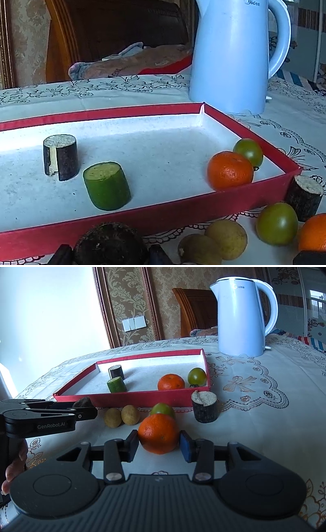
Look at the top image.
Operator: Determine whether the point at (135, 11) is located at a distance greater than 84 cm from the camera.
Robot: yes
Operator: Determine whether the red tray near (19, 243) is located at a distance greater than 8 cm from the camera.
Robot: yes
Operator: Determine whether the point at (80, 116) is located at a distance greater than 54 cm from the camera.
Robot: no
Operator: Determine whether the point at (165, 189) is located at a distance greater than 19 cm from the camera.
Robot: yes
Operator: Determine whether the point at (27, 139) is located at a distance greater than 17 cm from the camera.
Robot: yes
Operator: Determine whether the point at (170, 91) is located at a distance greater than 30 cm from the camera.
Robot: yes
